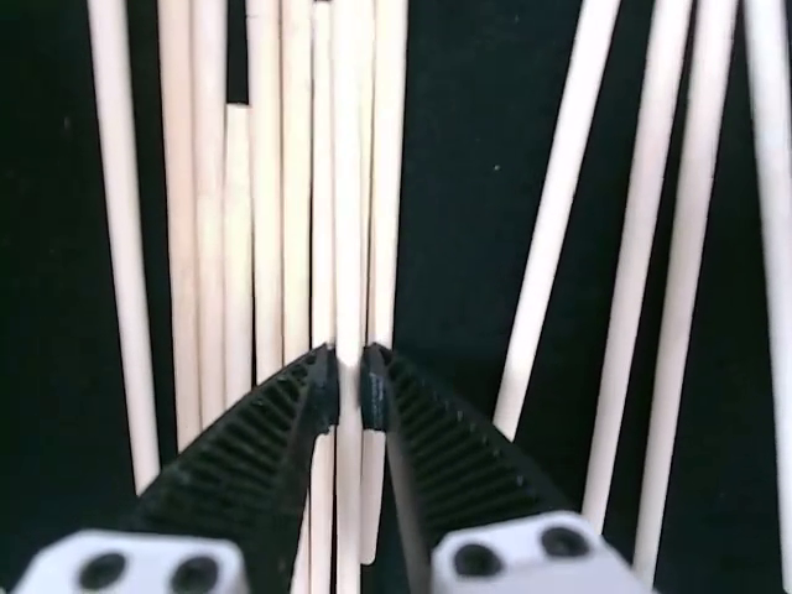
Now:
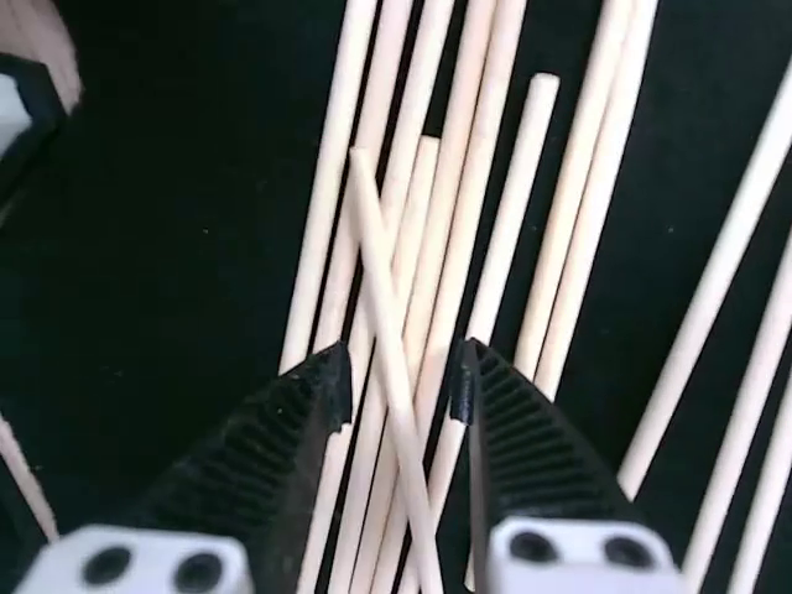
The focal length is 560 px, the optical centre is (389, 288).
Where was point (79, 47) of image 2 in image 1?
out of view
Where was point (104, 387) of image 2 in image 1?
out of view
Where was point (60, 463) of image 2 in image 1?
out of view
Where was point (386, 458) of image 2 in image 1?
hidden
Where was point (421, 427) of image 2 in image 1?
hidden
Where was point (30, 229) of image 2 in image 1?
out of view
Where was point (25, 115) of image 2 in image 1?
out of view
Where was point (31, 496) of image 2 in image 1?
out of view
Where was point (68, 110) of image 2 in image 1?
out of view
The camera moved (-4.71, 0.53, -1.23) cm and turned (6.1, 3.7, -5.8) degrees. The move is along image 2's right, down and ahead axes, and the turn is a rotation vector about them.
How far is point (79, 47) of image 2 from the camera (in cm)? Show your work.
Match in image 1: out of view, so can't triangulate
Estimated depth ~ 11.5 cm
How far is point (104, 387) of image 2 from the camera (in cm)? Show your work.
Match in image 1: out of view, so can't triangulate
Estimated depth ~ 13.6 cm
